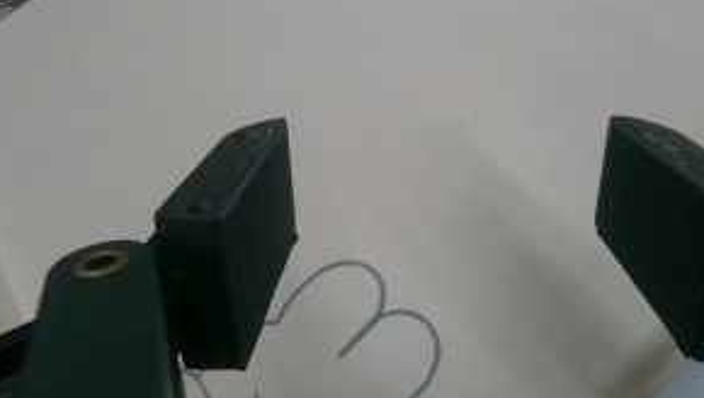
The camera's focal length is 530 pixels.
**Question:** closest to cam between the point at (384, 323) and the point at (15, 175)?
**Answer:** the point at (384, 323)

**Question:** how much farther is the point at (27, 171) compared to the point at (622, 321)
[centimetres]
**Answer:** 11 cm

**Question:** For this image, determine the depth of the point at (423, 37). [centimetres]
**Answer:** 19 cm

